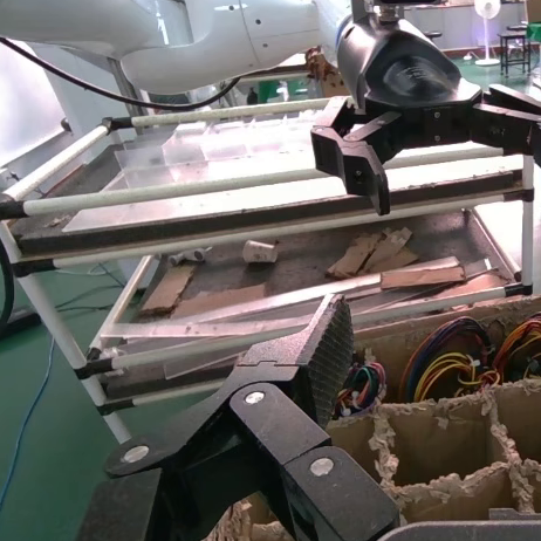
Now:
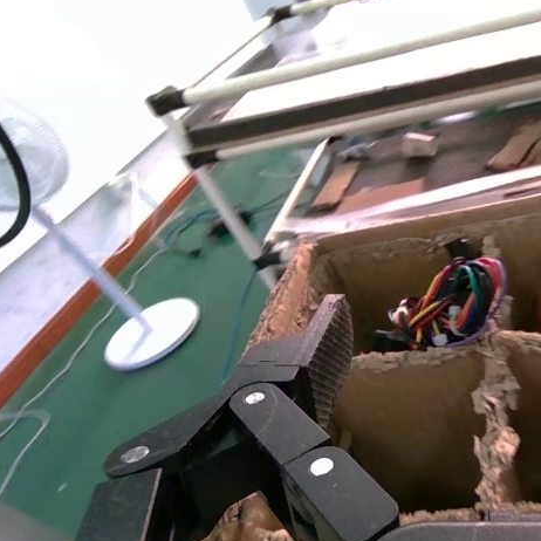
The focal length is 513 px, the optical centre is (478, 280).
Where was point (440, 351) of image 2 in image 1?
[347, 419]
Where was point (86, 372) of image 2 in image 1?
out of view
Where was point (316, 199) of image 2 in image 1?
[147, 303]
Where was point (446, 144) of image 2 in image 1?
[287, 251]
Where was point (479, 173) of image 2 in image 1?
[320, 280]
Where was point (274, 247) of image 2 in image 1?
[102, 354]
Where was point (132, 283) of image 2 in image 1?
out of view
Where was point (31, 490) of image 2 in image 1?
out of view
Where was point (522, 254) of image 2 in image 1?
[387, 358]
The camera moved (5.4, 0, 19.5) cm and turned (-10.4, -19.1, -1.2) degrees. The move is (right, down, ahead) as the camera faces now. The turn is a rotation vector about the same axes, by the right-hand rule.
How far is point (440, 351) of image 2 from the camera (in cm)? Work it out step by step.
In image 1: (347, 419)
Lens distortion: small
Corrected for the turn = (347, 419) rotated by (10.4, 19.1, 1.2) degrees = (521, 319)
Disparity in x = 521 − 440 = 81 px
Pixels from centre = 521 − 478 = 43 px
Depth = (focal length × move right − pixels from centre × move ahead) / disparity = (513 × 5.4 − 43 × 19.5) / 81 = (2770.2 − 838.5) / 81 = 1931.7 / 81 = 23.8 cm
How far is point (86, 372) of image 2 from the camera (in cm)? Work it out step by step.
In image 1: out of view, so can't triangulate
Estimated depth ≈ 200.9 cm
